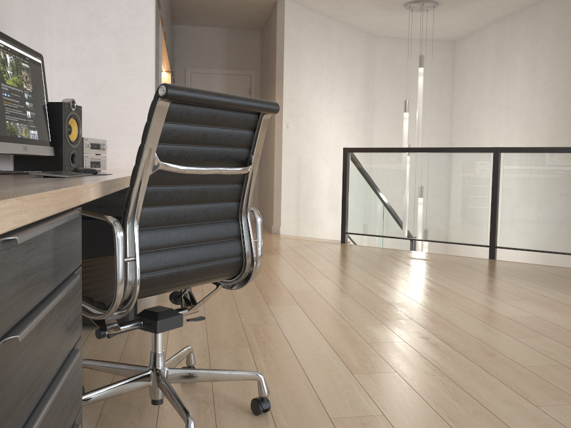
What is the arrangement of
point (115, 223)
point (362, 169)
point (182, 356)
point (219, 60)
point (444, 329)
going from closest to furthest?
point (115, 223) < point (182, 356) < point (444, 329) < point (362, 169) < point (219, 60)

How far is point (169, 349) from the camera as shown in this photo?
2510 mm

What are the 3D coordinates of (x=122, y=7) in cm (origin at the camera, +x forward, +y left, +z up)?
(348, 98, 124)

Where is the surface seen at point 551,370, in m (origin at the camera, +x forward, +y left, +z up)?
(2.34, -1.07, -0.63)

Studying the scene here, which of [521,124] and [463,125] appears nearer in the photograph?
[521,124]

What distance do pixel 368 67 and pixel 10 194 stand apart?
25.9 feet

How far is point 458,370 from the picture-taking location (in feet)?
7.61

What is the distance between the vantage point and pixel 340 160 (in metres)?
7.81

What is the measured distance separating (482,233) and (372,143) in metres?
3.52

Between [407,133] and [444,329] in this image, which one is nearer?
[444,329]

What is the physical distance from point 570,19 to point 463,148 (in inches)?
81.1

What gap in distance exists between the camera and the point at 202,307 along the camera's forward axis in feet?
10.7

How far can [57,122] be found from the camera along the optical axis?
271 cm

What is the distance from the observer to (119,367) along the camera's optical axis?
1.86m

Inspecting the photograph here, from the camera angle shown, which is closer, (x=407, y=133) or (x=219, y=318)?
(x=219, y=318)

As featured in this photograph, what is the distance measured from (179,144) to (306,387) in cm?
105

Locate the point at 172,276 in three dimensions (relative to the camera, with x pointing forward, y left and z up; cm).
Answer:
(161, 31, -17)

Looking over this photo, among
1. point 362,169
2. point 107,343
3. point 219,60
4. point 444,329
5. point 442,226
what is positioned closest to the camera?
point 107,343

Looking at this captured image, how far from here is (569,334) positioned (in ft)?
9.37

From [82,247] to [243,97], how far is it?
4.81 ft

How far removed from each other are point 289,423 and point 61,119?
5.78 feet

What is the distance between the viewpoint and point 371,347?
8.48 feet

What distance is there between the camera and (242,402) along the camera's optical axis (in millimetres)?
1965
